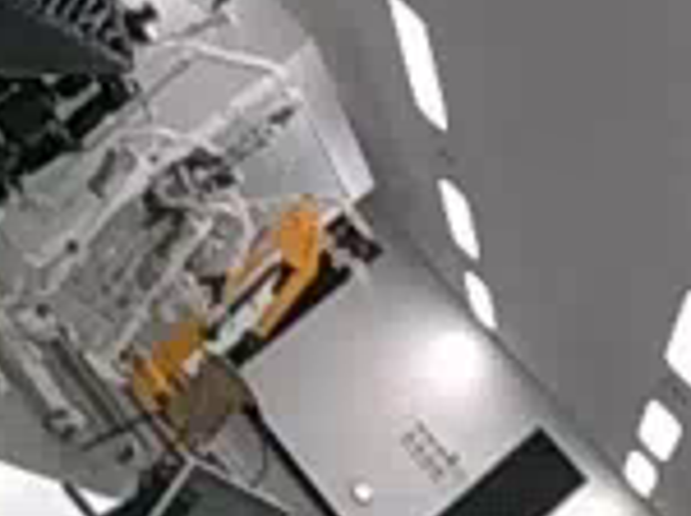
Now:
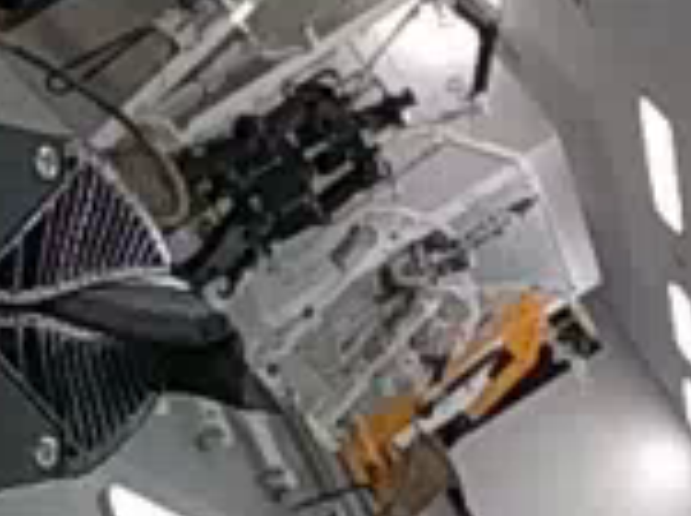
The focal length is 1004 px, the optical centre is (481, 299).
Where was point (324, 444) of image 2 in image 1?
[109, 379]
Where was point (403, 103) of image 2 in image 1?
[144, 18]
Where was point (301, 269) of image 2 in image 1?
[58, 202]
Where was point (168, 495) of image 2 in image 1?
out of view
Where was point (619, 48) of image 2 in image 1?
out of view
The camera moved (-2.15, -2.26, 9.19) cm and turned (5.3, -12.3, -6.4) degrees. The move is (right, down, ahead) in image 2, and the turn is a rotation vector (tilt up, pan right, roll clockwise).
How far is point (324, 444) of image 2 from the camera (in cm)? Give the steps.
Match in image 1: (109, 379)
Lens distortion: small
Without the rotation = (109, 379) rotated by (-5.3, 12.3, 6.4) degrees = (325, 438)
Shift in y = 438 - 444 = -6 px, too small to triangulate
Depth by eye ~ 567.8 cm
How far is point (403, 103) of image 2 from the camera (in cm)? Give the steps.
Match in image 1: (144, 18)
Lens distortion: small
Without the rotation = (144, 18) rotated by (-5.3, 12.3, 6.4) degrees = (401, 104)
Shift in x = 401 - 403 = -2 px, too small to triangulate
Depth by eye ~ 339.2 cm
